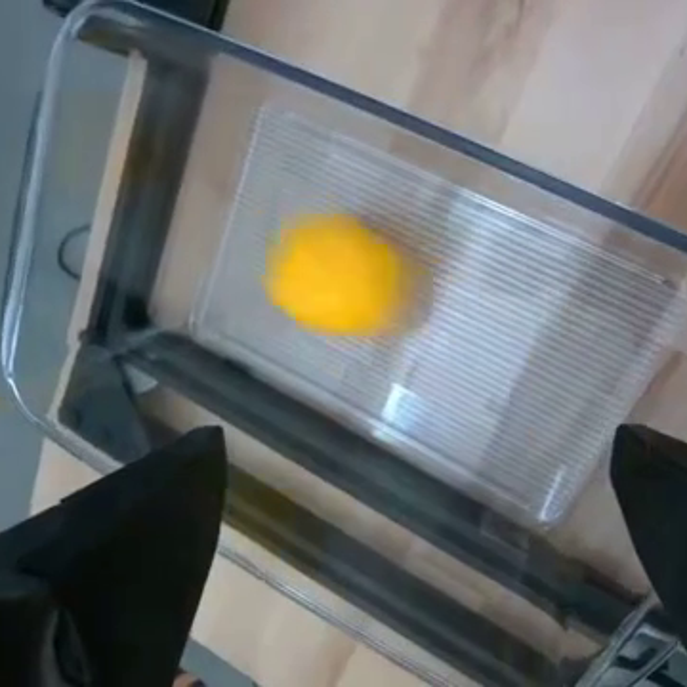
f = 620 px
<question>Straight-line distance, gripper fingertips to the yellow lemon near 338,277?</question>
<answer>Approximately 0.139 meters.</answer>
